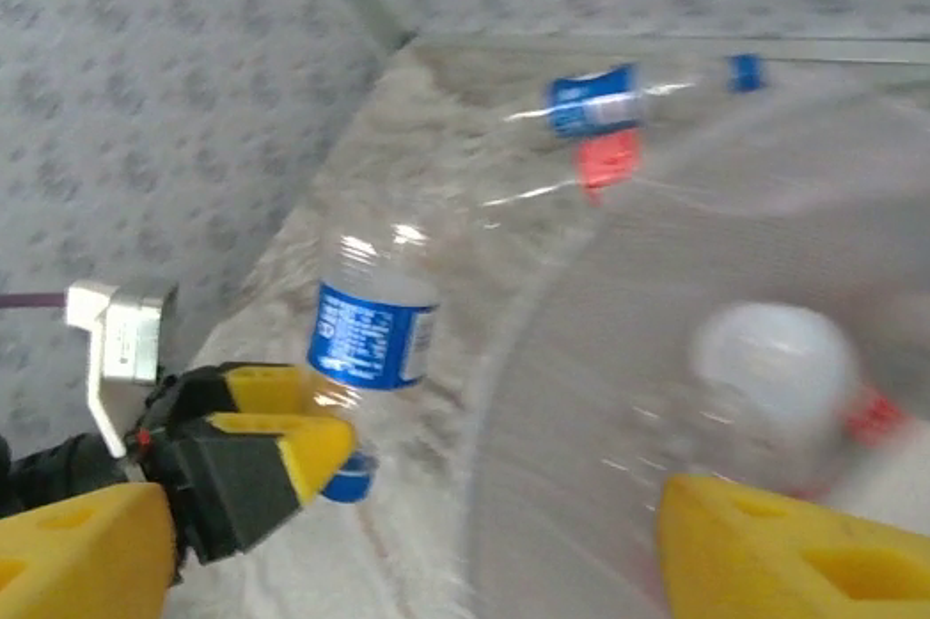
The lateral correction needed for the held bottle is to the left.
In the gripper's forward direction, the gap from the tips to the held bottle measures 7.5 inches.
